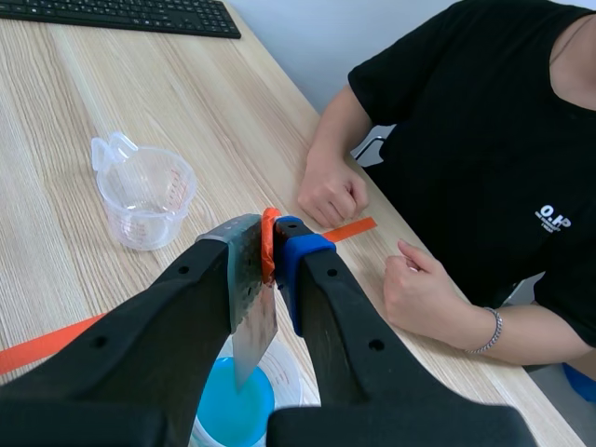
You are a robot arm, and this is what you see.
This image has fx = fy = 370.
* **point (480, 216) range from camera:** 0.55 metres
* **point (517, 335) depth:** 0.48 metres
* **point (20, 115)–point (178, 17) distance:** 0.38 metres
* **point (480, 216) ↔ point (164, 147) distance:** 0.48 metres
